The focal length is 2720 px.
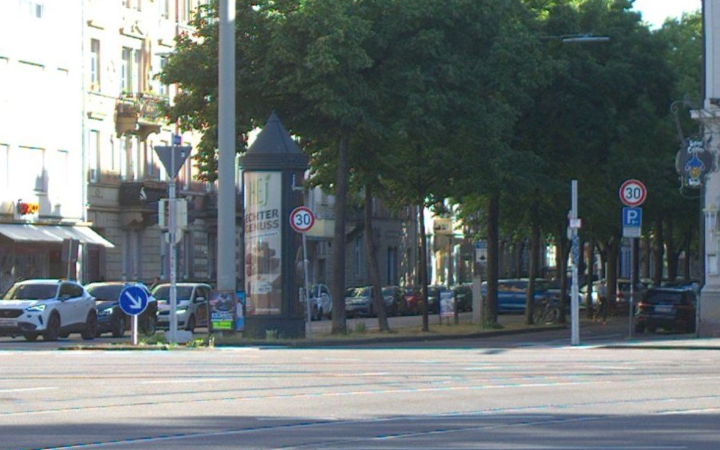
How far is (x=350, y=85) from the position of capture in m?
67.6

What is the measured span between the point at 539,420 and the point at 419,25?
4531 cm

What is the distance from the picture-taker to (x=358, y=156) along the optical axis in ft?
249

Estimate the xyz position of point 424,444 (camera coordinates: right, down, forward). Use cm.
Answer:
(49, 165, 2067)

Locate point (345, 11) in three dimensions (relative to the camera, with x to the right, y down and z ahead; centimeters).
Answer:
(-37, -516, 6643)

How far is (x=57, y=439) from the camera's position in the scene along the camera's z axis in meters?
21.0

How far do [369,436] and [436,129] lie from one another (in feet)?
169

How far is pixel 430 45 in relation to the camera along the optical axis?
6890 cm

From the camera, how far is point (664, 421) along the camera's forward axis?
23.6 m

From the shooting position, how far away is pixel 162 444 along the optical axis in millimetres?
20535

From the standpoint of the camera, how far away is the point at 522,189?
80.0m

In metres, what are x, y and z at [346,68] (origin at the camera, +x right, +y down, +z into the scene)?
(-0.32, -3.78, 66.39)

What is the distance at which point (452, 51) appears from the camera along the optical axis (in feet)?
227

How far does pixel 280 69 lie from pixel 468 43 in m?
5.16

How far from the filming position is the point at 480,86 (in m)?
69.3
